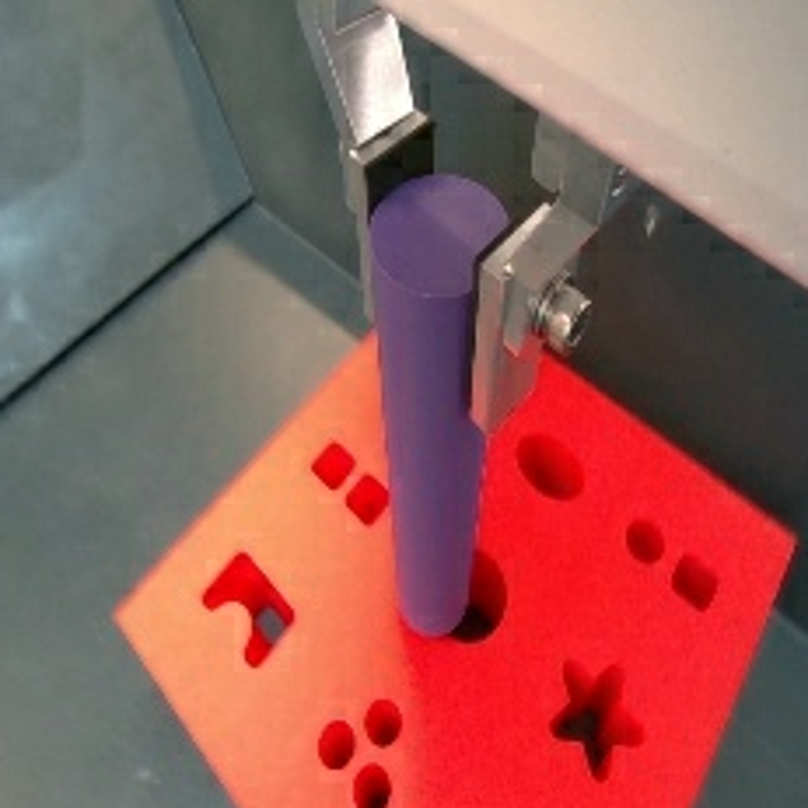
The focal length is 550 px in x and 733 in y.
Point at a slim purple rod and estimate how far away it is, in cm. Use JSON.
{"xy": [428, 236], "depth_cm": 12.7}
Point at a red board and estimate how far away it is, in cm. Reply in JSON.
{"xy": [330, 774], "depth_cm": 22.0}
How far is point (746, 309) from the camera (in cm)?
23.7
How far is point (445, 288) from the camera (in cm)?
11.9
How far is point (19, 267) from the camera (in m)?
0.383
